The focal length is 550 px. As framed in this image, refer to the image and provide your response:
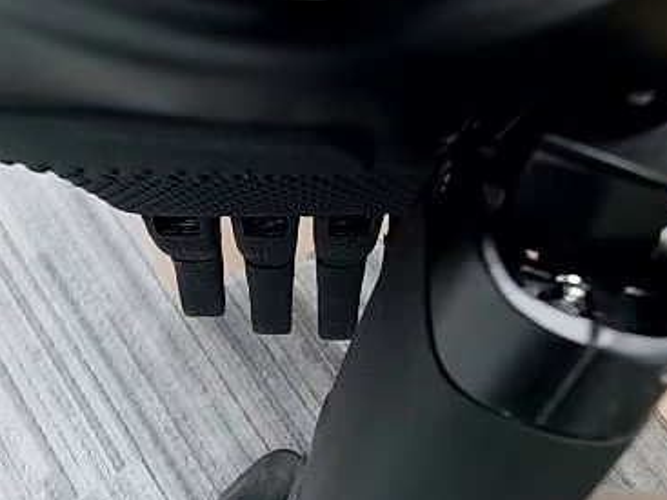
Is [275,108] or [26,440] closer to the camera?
[275,108]

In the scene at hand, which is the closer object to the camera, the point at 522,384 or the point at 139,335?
the point at 522,384

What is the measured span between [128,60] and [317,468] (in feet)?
0.209

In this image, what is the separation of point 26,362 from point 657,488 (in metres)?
0.712

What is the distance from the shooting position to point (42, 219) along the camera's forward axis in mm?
650

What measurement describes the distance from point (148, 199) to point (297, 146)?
0.121ft

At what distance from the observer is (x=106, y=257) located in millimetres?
640

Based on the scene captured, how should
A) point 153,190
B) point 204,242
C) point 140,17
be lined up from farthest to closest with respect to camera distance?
1. point 204,242
2. point 153,190
3. point 140,17

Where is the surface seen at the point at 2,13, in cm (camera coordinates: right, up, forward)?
(-2.6, 1.9, 4.5)

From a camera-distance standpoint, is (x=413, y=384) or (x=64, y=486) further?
(x=64, y=486)

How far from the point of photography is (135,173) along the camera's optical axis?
0.224 ft

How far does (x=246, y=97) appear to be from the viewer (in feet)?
0.168

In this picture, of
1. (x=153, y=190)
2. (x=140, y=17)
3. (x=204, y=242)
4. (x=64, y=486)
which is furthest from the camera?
(x=64, y=486)

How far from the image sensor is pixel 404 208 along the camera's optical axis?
81mm

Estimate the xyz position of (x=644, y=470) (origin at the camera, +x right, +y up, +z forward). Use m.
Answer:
(0.349, -0.248, 0.608)

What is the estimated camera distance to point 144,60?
4.8 cm

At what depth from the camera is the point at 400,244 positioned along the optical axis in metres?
0.066

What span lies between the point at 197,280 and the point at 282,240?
33 millimetres

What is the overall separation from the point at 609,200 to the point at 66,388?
24.87 inches

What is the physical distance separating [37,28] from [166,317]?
1.988 feet

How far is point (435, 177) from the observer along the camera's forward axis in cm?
6.2

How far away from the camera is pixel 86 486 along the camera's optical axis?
54.2 centimetres

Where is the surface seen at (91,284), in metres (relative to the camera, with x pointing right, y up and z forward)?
(-0.279, -0.041, 0.626)
